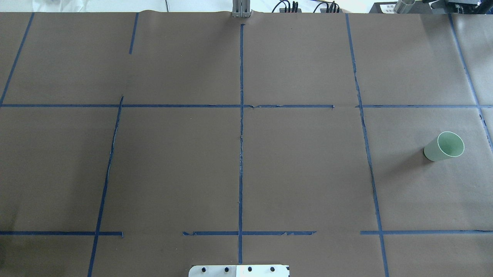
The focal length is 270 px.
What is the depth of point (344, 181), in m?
0.81
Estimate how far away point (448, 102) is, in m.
0.91
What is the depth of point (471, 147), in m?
0.86
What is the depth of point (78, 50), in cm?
97.5
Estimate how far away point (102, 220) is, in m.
0.77
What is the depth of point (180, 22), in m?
1.02
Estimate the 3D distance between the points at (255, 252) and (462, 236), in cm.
59.4
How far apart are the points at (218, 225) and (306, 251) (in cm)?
25.6
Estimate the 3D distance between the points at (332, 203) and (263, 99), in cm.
39.5
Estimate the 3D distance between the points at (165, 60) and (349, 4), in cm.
83.9
